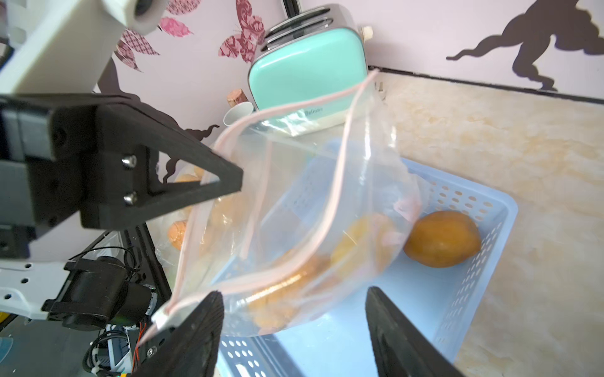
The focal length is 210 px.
<question>How long would a straight line from pixel 66,333 to pixel 78,124 be in meters? Roughly is fine.</question>
<answer>0.59 m</answer>
<question>How long would a straight line from pixel 109,127 to pixel 431,208 be in meters? Roughly is fine.</question>
<answer>0.37 m</answer>
<question>How long would a straight line from pixel 94,199 to pixel 461,166 be in meters? Roughly is fine.</question>
<answer>0.46 m</answer>
<question>Estimate how far from the lens pixel 461,166 is. I need it in meters. Roughly is fine.</question>
<answer>0.35 m</answer>
<question>Need to know if pixel 109,127 is further from the camera than pixel 66,333.</question>
<answer>No</answer>
<question>Range to pixel 431,208 in meters? Roughly is fine.</question>
<answer>0.32 m</answer>
<question>Give the depth of pixel 94,199 relative to the camera. I need it in meters. Roughly is fine.</question>
<answer>0.12 m</answer>
<question>What's nearer the camera in this picture, pixel 78,124 or pixel 543,265?</question>
<answer>Pixel 78,124</answer>
